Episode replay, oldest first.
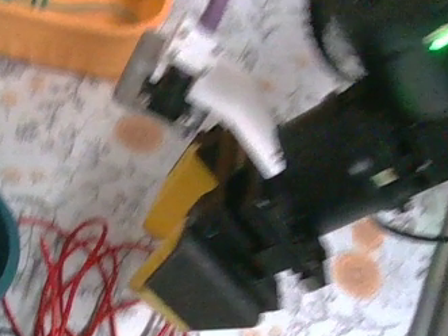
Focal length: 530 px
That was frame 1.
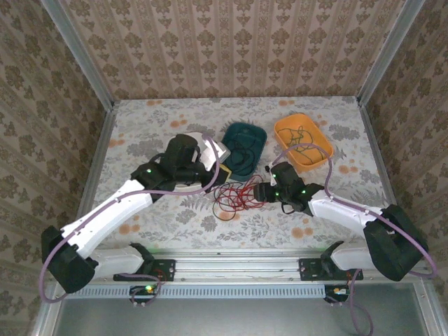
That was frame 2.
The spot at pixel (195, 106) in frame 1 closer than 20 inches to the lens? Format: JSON {"estimate": true}
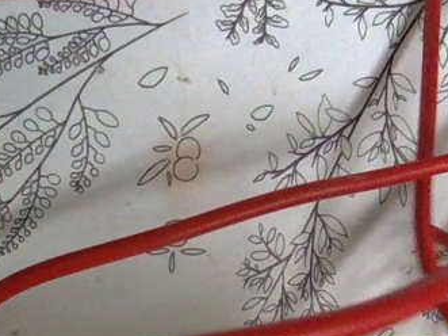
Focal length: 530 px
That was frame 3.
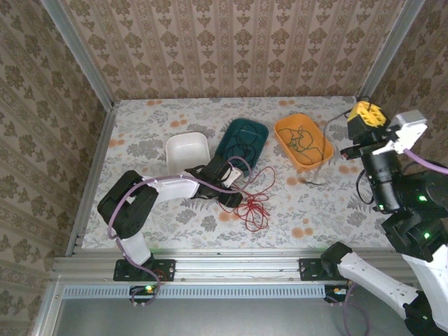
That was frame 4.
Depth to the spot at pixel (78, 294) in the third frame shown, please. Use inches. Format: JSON {"estimate_in": 3.7}
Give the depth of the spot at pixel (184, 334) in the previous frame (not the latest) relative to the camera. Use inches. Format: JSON {"estimate_in": 4.0}
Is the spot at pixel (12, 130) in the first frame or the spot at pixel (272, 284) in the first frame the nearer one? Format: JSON {"estimate": "spot at pixel (272, 284) in the first frame"}
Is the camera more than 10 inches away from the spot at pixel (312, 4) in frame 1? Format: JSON {"estimate": false}
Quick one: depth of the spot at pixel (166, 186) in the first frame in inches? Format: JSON {"estimate_in": 12.0}
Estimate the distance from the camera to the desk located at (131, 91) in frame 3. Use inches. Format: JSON {"estimate_in": 4.0}
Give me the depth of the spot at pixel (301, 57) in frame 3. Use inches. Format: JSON {"estimate_in": 4.6}
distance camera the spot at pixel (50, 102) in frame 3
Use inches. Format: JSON {"estimate_in": 3.8}
